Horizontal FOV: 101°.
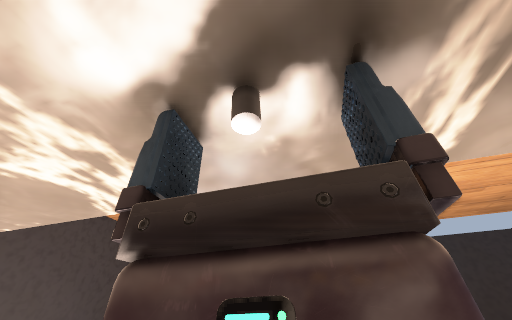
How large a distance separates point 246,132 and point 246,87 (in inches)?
0.97

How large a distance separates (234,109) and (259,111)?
0.013 metres

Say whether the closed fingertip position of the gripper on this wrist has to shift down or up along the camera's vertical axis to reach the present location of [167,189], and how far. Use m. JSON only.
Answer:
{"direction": "down", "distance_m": 0.042}

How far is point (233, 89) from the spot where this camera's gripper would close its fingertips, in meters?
0.022

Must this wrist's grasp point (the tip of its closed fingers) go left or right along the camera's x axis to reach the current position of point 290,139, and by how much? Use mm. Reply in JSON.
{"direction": "right", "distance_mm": 22}

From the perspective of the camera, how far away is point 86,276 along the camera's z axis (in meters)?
2.422

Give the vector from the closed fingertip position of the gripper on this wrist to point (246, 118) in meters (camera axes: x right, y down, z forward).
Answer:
(-0.008, 0.007, -0.021)

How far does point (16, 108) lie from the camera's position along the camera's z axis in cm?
12.4

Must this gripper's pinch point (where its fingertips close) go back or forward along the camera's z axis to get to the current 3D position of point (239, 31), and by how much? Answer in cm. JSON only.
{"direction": "back", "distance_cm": 3.4}

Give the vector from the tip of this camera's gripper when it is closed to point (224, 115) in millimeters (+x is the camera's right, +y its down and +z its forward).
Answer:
(-23, 0, 5)

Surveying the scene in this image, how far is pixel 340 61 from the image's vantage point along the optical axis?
107mm

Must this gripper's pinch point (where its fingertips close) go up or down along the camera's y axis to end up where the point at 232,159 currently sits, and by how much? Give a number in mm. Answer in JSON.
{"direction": "down", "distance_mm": 28}

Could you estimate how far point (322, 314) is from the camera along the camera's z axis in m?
0.047

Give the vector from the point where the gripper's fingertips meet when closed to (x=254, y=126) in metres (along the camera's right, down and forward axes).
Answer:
(-0.004, 0.010, -0.017)

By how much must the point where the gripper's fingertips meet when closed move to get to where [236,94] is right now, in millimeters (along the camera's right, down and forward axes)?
(-14, -7, -14)

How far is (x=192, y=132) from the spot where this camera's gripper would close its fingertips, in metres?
0.051

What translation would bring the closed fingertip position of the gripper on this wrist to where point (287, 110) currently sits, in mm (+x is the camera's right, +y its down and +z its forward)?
(17, -3, 4)

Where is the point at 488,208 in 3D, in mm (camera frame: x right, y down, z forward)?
(3394, 708, 3081)

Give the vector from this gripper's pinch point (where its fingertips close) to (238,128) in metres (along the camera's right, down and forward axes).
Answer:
(-0.013, 0.011, -0.016)

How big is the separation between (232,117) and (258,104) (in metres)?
0.017
